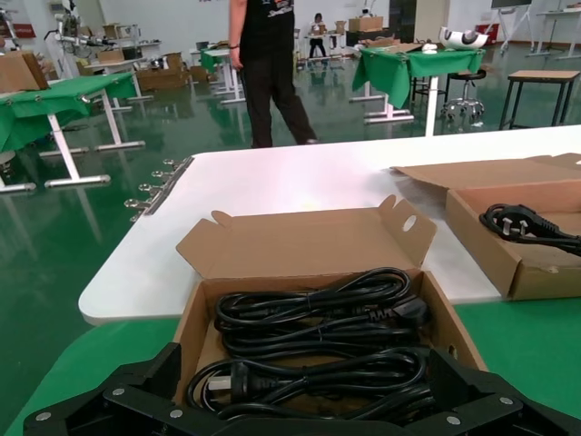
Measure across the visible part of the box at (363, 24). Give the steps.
True size ≈ 41.0 cm
Edge pixels: (348, 25), (382, 23)
Apparent size = √((382 - 348)² + (25 - 23)²) = 34 px
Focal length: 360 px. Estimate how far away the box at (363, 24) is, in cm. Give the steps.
Depth = focal length × true size / apparent size = 360 × 41.0 / 34 = 434.1 cm
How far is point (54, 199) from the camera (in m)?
2.567
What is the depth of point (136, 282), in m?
0.450
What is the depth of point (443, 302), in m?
0.313
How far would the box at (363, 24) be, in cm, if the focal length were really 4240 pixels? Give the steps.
Depth = focal length × true size / apparent size = 4240 × 41.0 / 34 = 5112.9 cm
